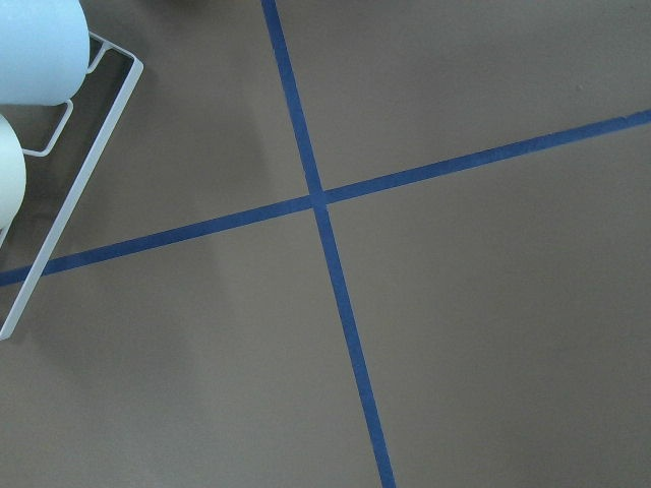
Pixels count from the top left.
how far the spot at pixel x=555, y=441 from the spot at pixel x=192, y=376
[A] 0.128 m
[B] 0.279 m
B
What's the distance to the spot at pixel x=265, y=184 from the camera position?
[A] 0.133 m
[B] 0.344 m
[C] 0.553 m
[D] 0.214 m
B
How far do you reckon the spot at pixel x=385, y=351 is from the spot at pixel x=295, y=336?
[A] 0.013 m
[B] 0.039 m
[C] 0.068 m
[D] 0.022 m
C
Would the spot at pixel x=385, y=351 be more than 0.2 m from the camera in this shot?
[A] No
[B] Yes
B
Say the depth of the spot at pixel x=192, y=376.
[A] 0.526 m
[B] 0.351 m
B
Guess how far the spot at pixel x=494, y=177 is from the lens.
[A] 0.348 m
[B] 0.513 m
A
Give an estimate of the distance between the spot at pixel x=265, y=184 and the spot at pixel x=494, y=177.
[A] 0.117 m
[B] 0.082 m
[C] 0.168 m
[D] 0.057 m
C
How far away does the spot at pixel x=555, y=441 sit from the point where this was shot?
[A] 0.359 m
[B] 0.700 m
A
